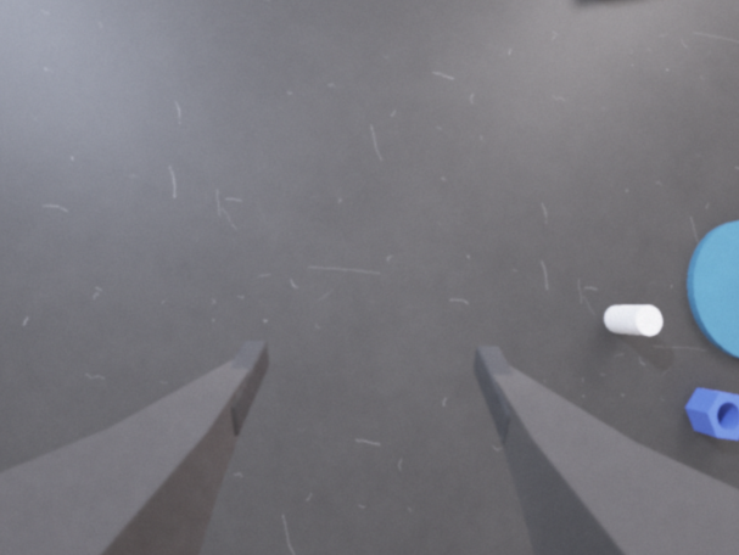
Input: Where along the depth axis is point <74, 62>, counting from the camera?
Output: 7.8 inches
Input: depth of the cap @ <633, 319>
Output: 8.5 inches
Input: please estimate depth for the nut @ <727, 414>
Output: 9.3 inches
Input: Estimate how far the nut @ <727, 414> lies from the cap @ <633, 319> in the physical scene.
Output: 3.8 inches
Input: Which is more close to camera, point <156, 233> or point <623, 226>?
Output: point <156, 233>
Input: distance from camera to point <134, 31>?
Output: 8.0 inches
